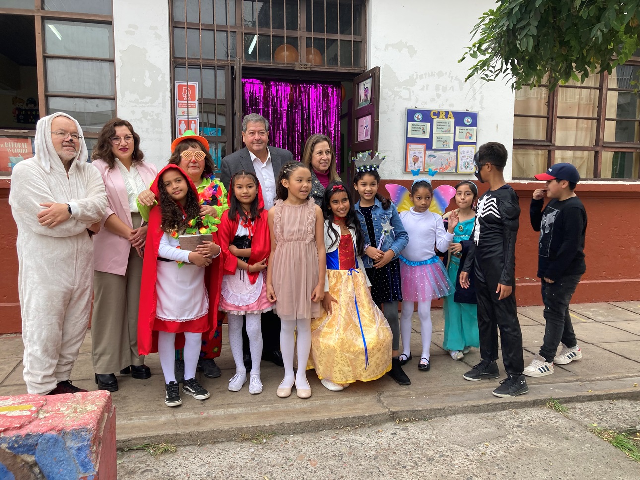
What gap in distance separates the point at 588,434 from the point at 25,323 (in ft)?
12.1

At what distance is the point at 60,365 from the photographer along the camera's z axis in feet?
10.6

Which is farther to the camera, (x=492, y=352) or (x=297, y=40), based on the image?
(x=297, y=40)

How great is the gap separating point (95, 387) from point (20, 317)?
6.21 ft

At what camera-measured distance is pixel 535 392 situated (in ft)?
11.6

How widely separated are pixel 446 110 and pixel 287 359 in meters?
3.69

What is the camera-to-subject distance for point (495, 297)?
3.51 m

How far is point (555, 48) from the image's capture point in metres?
3.08

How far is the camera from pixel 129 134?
352 cm

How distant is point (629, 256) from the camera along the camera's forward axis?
620cm

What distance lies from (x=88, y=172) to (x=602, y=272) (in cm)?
608

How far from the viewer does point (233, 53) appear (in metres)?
5.24

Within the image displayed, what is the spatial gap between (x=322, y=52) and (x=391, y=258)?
10.0 ft

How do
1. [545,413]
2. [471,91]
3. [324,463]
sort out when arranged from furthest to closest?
[471,91]
[545,413]
[324,463]

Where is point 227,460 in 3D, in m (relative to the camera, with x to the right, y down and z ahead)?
(-0.53, 1.26, 2.72)

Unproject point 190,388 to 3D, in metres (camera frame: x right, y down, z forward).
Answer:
(-0.92, 1.05, 3.38)

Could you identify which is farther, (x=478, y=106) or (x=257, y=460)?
(x=478, y=106)

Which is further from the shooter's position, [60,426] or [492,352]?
[492,352]

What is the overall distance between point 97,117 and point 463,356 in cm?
437

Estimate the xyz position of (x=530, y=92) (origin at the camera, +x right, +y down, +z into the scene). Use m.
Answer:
(2.76, -1.93, 6.22)

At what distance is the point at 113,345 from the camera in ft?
11.5

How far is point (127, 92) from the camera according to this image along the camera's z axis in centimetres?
489

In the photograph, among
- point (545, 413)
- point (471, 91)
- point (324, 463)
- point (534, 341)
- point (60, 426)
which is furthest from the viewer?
point (471, 91)
